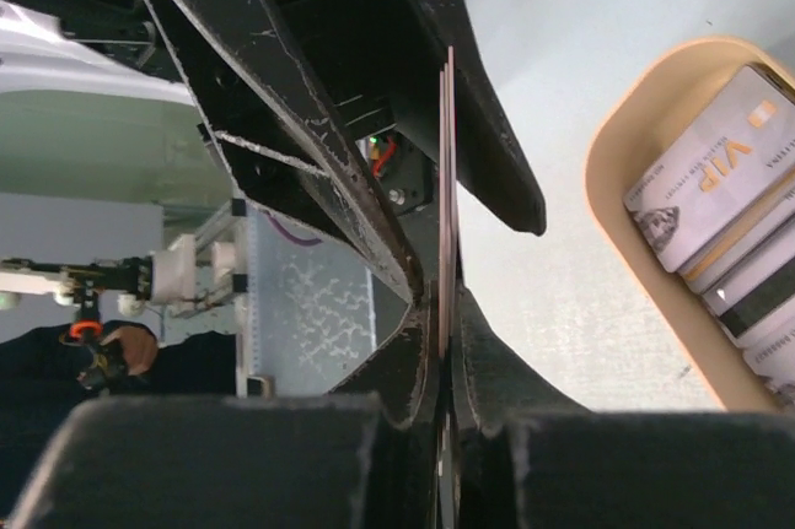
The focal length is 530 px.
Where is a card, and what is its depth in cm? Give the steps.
Pixel: (752, 135)
Endpoints: (640, 228), (789, 100)
Apparent size = √((789 - 640)² + (228 - 100)²) = 196 px
Real size ≈ 8.5 cm
Depth = focal length · real size / apparent size = 530 · 8.5 / 196 = 23.0 cm
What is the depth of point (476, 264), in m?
0.402
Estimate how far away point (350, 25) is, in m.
0.159
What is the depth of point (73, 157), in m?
1.685
